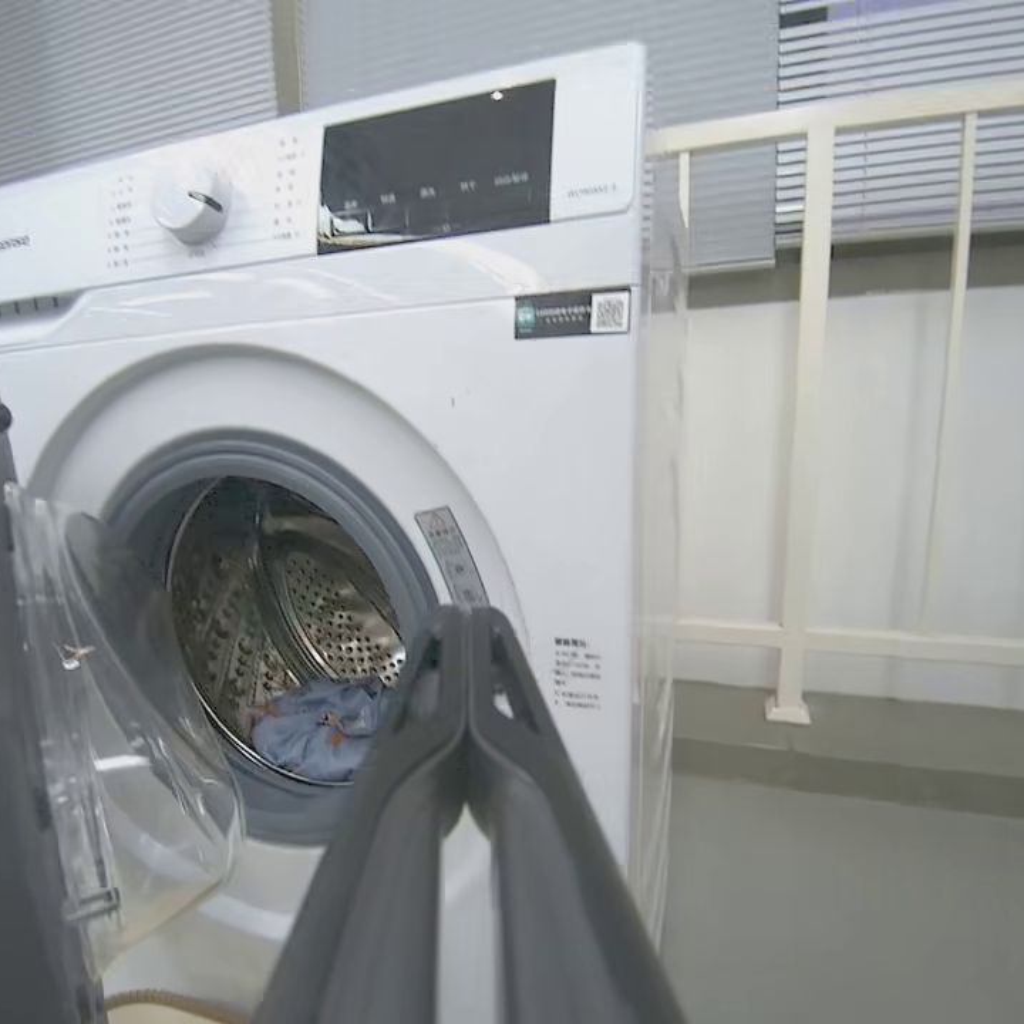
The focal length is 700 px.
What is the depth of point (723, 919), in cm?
81.1
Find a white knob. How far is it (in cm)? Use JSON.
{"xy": [189, 204], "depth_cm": 43.1}
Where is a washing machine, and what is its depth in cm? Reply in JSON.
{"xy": [309, 360], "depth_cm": 43.6}
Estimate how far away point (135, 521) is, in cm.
53.4
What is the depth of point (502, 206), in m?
0.383
